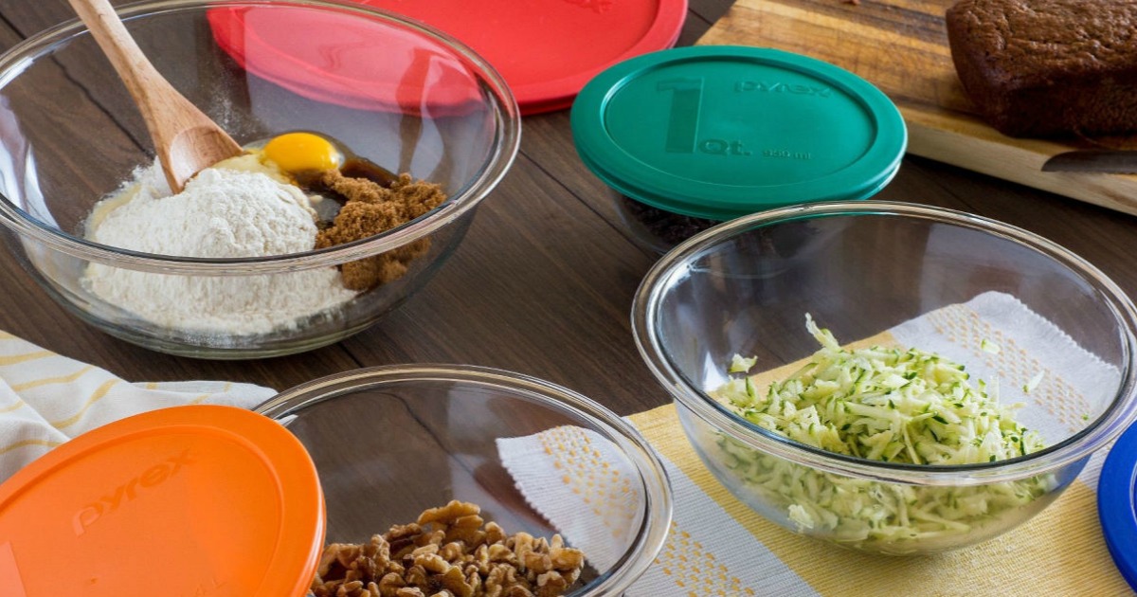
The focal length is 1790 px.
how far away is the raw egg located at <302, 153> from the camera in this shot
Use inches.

Looking through the camera, the raw egg located at <302, 153> is about 34.2 inches away.

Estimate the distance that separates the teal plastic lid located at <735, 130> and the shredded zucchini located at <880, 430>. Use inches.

The segment joining the teal plastic lid located at <735, 130> and the shredded zucchini located at <880, 430> has a length of 8.8 inches.

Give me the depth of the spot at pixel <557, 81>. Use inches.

Along the camera's viewing axis, the spot at pixel <557, 81> is 39.2 inches out.

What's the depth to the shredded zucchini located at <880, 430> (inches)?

Measured from the camera, the shredded zucchini located at <880, 430> is 27.8 inches away.

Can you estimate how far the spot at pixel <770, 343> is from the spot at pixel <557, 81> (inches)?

As the crow flies, the spot at pixel <557, 81> to the spot at pixel <770, 343> is 10.2 inches.

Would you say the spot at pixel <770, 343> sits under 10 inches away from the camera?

no

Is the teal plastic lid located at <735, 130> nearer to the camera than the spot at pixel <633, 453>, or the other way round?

Weighing the spot at pixel <633, 453> against the teal plastic lid located at <735, 130> for camera distance, the nearer is the spot at pixel <633, 453>.

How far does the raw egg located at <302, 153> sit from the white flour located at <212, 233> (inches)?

In the real scene, the white flour located at <212, 233> and the raw egg located at <302, 153> are separated by 4.3 inches, point to point.

